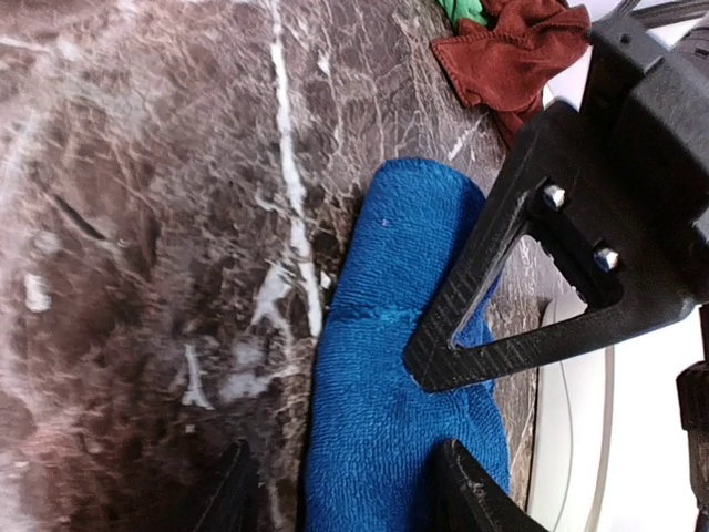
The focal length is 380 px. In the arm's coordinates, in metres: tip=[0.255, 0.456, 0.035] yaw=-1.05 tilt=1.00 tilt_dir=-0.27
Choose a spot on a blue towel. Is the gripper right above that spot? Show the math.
Blue towel: pixel (378, 427)
Going straight down, the gripper lands at: (345, 459)
Offset right in the image ≈ 0.005 m
Offset up in the image ≈ 0.010 m
Image right, in the arm's axes = (cos(yaw), sin(yaw)) = (cos(-1.05), sin(-1.05)) = (0.498, -0.867)
Image up, in the arm's axes = (-sin(yaw), cos(yaw)) = (0.867, 0.498)
Move = offset right × image right + offset up × image up = 0.005 × (0.498, -0.867) + 0.010 × (0.867, 0.498) = (0.011, 0.001) m
New position = tip + move = (0.255, 0.456) + (0.011, 0.001) = (0.266, 0.457) m
Distance to move = √(0.011² + 0.001²) = 0.011 m
Lined up (within 0.02 m)? 0.011 < 0.02, so yes
